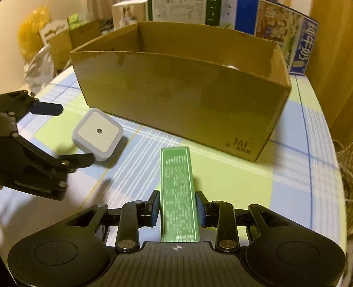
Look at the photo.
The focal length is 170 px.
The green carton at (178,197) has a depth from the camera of 11.7 cm.
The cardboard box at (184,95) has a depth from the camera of 20.3 cm.
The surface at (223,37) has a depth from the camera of 30.5 cm.
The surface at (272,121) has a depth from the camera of 17.4 cm.
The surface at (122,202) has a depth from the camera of 19.7 cm.
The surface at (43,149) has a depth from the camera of 25.0 cm.
